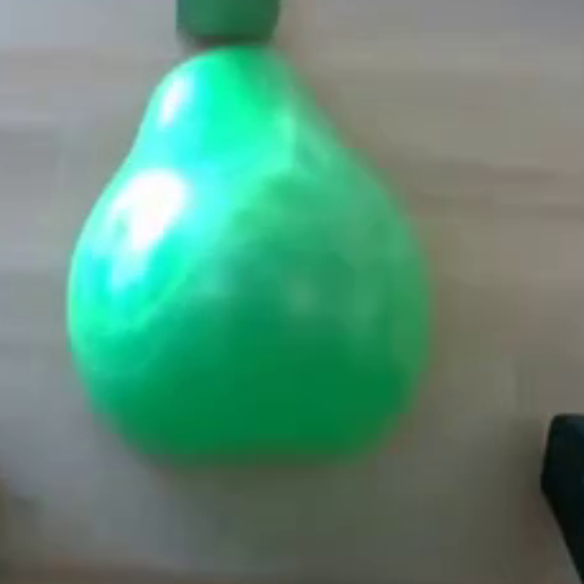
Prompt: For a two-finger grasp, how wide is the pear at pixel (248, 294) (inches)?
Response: approx. 1.7 inches

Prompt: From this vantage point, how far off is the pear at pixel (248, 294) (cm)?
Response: approx. 9.2 centimeters

